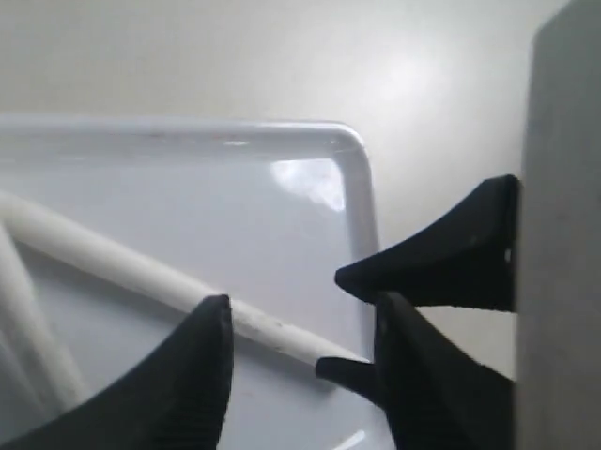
> The point at 352,308 vs the point at 178,376, which is nearer the lens?
A) the point at 352,308 B) the point at 178,376
B) the point at 178,376
> Compute the depth of the point at 226,154 in camera coordinates.
A) 13 cm B) 23 cm
B) 23 cm
> What's the straight distance from the point at 226,154 over to the point at 194,157?
A) 3 cm B) 2 cm C) 5 cm D) 9 cm
B) 2 cm
